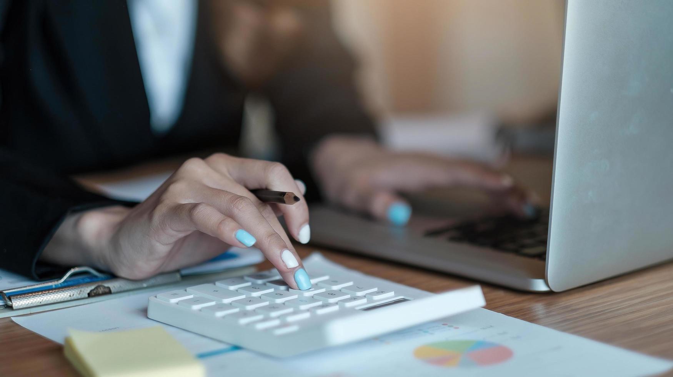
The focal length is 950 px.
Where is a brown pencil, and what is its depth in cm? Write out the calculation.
Position in the image: (276, 196)
Edge pixels: (250, 191), (299, 199)
Size in the image = √((299 − 250)² + (199 − 191)²) = 50 px
Physical size ≈ 3.0 cm
Depth = focal length × physical size ÷ size in the image = 950 × 3.0 ÷ 50 = 57.0 cm
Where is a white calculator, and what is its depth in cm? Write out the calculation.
Position in the image: (306, 309)
Edge pixels: (147, 315), (484, 304)
Size in the image = √((484 − 147)² + (315 − 304)²) = 337 px
Physical size ≈ 17.9 cm
Depth = focal length × physical size ÷ size in the image = 950 × 17.9 ÷ 337 = 50.5 cm
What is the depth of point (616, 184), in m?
0.56
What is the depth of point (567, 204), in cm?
54.6
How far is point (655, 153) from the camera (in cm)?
58.2
